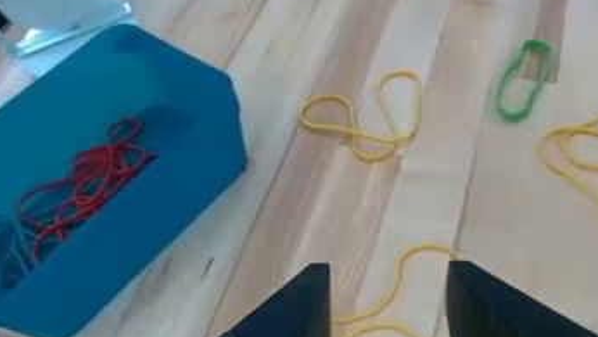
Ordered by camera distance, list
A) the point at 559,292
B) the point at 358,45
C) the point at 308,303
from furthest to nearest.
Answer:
1. the point at 358,45
2. the point at 559,292
3. the point at 308,303

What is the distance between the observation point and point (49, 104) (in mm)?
382

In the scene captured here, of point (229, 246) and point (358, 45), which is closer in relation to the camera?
point (229, 246)

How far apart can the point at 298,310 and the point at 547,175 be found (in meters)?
0.290

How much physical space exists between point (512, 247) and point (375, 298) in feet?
0.269

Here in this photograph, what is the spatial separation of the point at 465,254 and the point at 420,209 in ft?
0.130

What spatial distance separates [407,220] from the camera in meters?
0.331

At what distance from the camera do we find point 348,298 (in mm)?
308

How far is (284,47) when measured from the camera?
0.451 m

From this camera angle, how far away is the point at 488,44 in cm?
40.8

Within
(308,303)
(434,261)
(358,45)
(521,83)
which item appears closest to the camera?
(308,303)

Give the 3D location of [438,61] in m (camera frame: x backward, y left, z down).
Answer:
(-0.407, -0.103, -0.078)

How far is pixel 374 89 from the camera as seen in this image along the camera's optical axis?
40.3cm

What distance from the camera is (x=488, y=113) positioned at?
368mm

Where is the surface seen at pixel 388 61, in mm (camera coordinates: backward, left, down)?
(-418, -67, -80)

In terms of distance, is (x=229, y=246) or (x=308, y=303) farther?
(x=229, y=246)

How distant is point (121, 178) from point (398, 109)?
0.641ft

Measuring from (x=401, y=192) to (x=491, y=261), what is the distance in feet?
0.231

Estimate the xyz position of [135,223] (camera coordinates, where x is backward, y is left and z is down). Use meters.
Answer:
(-0.320, 0.091, 0.031)

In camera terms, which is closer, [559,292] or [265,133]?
[559,292]

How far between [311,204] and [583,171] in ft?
0.547

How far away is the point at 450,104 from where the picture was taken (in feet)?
1.246

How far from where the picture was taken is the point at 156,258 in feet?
1.156
